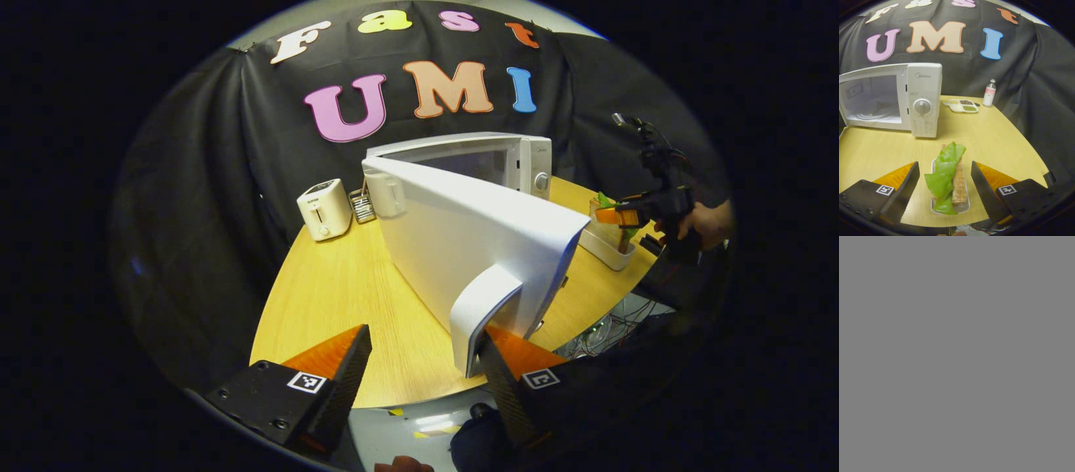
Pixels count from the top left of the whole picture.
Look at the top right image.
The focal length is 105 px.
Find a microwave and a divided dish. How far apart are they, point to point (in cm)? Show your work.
Microwave: at (890, 98), depth ≈ 32.0 cm
Divided dish: at (963, 105), depth ≈ 56.6 cm
Gap in the image plane ≈ 28.7 cm
Depth gap = 56.6 - 32.0 = 24.6 cm
Distance = √(gap in the image plane² + depth gap²) = √(28.7² + 24.6²) = 37.8 cm
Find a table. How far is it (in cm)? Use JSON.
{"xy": [998, 137], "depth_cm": 37.8}
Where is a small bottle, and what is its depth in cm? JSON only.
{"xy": [989, 93], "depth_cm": 55.8}
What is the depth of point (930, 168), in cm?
24.6
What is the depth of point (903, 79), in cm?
24.2
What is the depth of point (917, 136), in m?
0.33
